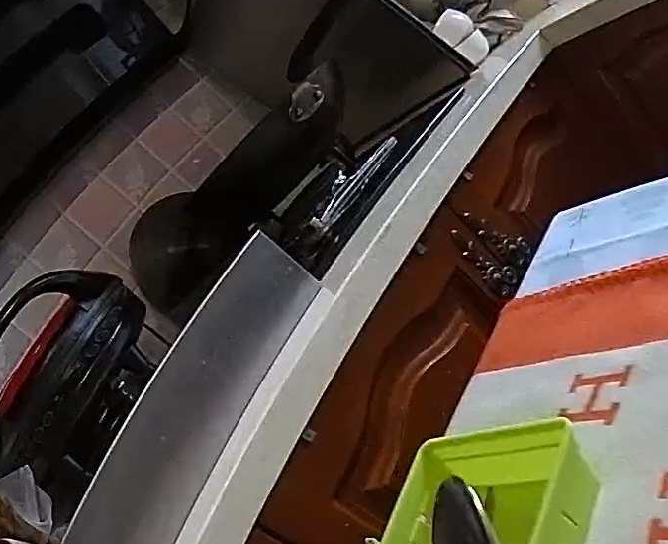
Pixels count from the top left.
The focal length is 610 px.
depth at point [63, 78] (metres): 1.003
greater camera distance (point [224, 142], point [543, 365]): point [224, 142]
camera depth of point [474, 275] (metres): 0.687
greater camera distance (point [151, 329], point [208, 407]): point [151, 329]
